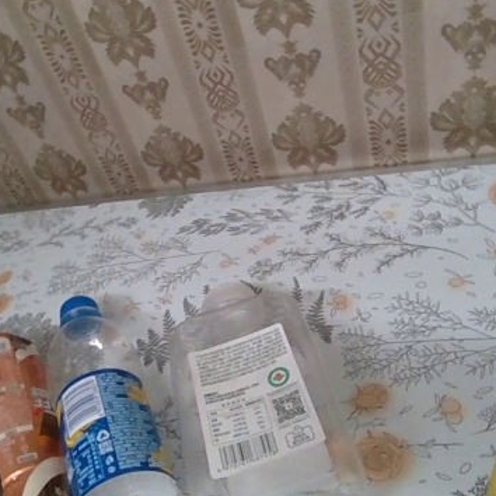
How much jaw opening does the label at (257,409) require? [cm] No need to be exact.
=> 6 centimeters
